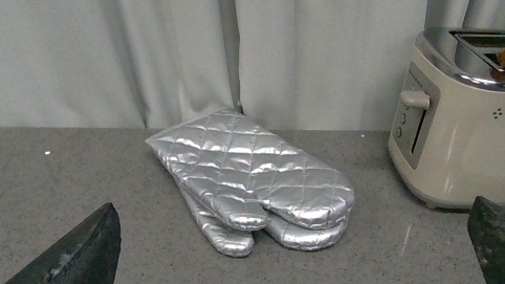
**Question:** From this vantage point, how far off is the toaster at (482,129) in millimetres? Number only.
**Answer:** 442

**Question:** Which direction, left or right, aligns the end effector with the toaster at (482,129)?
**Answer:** right

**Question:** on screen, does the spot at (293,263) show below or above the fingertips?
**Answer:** below

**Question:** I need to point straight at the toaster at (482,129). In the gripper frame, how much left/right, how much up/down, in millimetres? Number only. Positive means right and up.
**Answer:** (238, -148)

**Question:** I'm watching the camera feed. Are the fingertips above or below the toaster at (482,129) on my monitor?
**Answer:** below

